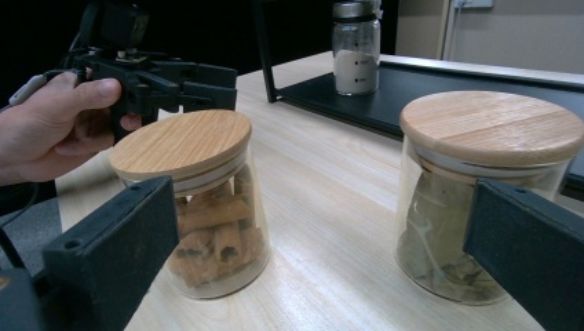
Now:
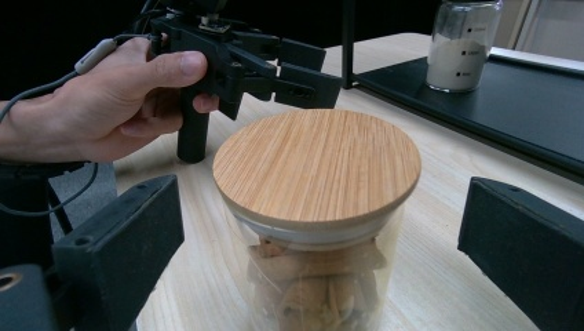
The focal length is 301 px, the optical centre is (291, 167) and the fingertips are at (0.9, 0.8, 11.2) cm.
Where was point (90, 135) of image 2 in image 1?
[26, 157]
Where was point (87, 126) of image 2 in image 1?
[22, 148]
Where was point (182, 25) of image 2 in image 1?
[101, 59]
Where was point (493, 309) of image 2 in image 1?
[351, 245]
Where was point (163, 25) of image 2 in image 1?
[83, 60]
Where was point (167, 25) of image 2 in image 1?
[87, 60]
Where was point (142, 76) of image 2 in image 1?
[67, 101]
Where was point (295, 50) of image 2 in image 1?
[210, 72]
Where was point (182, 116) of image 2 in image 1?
[113, 135]
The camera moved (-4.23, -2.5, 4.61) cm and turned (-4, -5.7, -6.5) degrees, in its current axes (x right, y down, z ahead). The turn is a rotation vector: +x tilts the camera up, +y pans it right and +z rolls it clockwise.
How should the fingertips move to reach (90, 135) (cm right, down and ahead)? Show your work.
Match in image 1: (26, 157)
Lens distortion: small
With the camera's turn undone = (26, 157) rotated by (4, 5.7, 6.5) degrees = (77, 111)
Shift in y = 111 − 135 = -24 px
Pixels from centre = 111 − 167 = -56 px
Depth = (focal length × move down − pixels from centre × move ahead) / shift = (301 × (-2.5) − (-56) × 4.61) / (-24) = (-752.5 − (-258.16)) / (-24) = -494.34 / (-24) = 20.6 cm
Right of the camera ≈ -14.0 cm
Down from the camera ≈ -2.2 cm
From the fingertips = (right, down, depth) − fingertips = (-14.0, -2.2, 20.6) − (0.9, 0.8, 11.2) = (-14.9, -3.0, 9.4) cm
Between the fingers? no
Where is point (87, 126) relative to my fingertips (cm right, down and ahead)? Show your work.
Match in image 1: (22, 148)
Lens distortion: small
With the camera's turn undone = (22, 148) rotated by (4, 5.7, 6.5) degrees = (74, 102)
Shift in y = 102 − 126 = -24 px
Pixels from centre = 102 − 167 = -65 px
Depth = (focal length × move down − pixels from centre × move ahead) / shift = (301 × (-2.5) − (-65) × 4.61) / (-24) = (-752.5 − (-299.65)) / (-24) = -452.85 / (-24) = 18.9 cm
Right of the camera ≈ -13.0 cm
Down from the camera ≈ -2.6 cm
From the fingertips = (right, down, depth) − fingertips = (-13.0, -2.6, 18.9) − (0.9, 0.8, 11.2) = (-13.9, -3.4, 7.7) cm
Between the fingers? no
